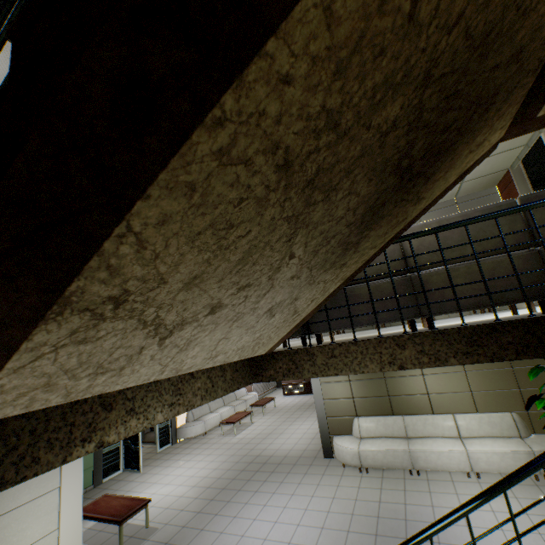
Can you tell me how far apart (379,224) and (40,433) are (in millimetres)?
2292

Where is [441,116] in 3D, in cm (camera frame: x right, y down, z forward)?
(83, -77, 134)

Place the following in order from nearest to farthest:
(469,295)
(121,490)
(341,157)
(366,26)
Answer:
(366,26) → (341,157) → (469,295) → (121,490)

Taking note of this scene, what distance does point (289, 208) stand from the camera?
44.1 inches

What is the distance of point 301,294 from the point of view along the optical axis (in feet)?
6.91

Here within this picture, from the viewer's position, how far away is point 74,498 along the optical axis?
153 inches

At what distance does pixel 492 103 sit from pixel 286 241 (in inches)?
60.8

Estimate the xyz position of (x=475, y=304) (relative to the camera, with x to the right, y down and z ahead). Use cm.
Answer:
(192, 30, 258)

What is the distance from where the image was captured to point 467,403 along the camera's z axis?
23.0ft

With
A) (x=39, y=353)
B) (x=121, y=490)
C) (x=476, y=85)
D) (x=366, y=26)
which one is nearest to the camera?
(x=366, y=26)

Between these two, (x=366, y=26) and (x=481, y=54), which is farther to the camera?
(x=481, y=54)

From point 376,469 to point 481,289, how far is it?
6.75 metres

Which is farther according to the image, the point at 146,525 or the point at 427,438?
the point at 427,438

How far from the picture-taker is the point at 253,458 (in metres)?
8.91

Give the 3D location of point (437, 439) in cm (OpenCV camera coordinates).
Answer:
(411, 417, 680)

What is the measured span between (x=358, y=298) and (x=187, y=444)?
1152cm

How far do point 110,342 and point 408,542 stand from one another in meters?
2.81

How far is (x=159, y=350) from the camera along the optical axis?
1348 mm

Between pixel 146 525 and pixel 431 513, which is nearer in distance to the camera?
pixel 431 513

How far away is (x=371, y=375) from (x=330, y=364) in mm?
6207

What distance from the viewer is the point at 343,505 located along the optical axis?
19.2 ft

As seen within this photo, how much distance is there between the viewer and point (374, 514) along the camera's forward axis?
213 inches

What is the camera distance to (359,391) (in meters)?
8.12
